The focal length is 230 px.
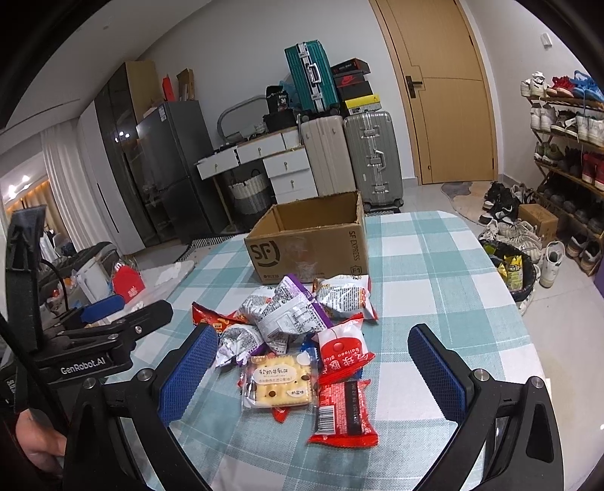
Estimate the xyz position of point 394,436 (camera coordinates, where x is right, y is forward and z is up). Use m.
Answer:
(0.078, 0.165, -0.167)

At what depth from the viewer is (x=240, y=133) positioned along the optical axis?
6.200 ft

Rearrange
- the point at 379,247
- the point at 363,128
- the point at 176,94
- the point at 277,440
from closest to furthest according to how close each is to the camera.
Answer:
the point at 277,440, the point at 379,247, the point at 363,128, the point at 176,94

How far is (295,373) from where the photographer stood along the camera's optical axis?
21.9 cm

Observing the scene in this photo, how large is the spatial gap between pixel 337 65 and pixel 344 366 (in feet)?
6.483

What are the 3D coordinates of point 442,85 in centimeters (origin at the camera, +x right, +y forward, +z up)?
(117.9, 139.9, 159.2)

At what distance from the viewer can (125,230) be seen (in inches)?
92.37

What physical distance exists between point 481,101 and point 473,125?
0.301 metres

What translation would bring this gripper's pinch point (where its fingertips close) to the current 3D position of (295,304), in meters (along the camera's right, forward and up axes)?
(-0.021, 0.135, -0.014)

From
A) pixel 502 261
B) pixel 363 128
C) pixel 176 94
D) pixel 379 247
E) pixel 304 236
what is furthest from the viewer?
pixel 176 94

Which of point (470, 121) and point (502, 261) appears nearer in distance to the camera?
point (502, 261)

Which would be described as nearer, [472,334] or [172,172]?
[472,334]

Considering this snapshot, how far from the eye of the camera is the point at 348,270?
0.371 metres

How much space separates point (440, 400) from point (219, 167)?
1988 mm

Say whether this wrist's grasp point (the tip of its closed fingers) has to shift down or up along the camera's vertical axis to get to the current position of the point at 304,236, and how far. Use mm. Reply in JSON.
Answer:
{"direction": "up", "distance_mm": 74}

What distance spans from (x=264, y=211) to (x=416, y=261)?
5.693ft

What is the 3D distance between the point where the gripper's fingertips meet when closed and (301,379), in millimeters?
120

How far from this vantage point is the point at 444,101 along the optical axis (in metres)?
1.486

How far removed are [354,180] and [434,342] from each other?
5.612 ft

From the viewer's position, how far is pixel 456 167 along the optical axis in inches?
71.28

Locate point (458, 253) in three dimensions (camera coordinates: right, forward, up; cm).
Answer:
(26.5, 36.3, 1.3)

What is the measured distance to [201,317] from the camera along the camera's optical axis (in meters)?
0.292

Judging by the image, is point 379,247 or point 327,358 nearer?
point 327,358

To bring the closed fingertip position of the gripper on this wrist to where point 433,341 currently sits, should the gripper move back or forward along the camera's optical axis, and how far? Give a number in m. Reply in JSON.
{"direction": "back", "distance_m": 0.045}

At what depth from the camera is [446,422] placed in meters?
0.157

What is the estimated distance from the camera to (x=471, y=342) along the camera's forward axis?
22.1 centimetres

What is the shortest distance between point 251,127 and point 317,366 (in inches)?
85.15
